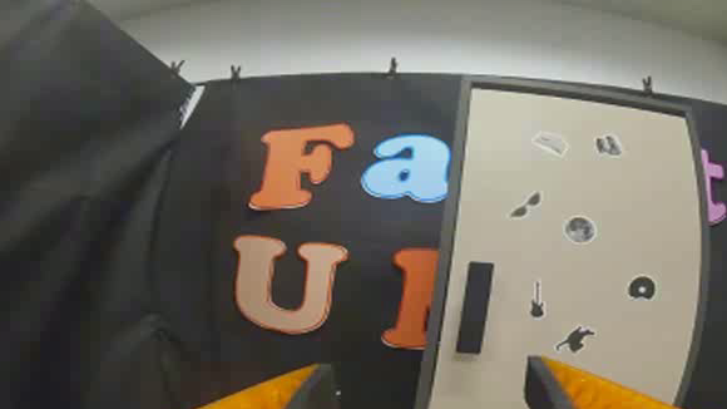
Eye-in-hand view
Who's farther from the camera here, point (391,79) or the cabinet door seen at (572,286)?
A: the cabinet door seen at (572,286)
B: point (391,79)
B

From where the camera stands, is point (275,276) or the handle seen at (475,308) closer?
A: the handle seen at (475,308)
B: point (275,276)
A

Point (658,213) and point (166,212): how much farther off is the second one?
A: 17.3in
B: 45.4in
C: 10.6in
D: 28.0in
D

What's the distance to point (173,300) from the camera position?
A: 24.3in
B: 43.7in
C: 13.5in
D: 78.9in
B

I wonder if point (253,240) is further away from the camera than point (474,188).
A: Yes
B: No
A

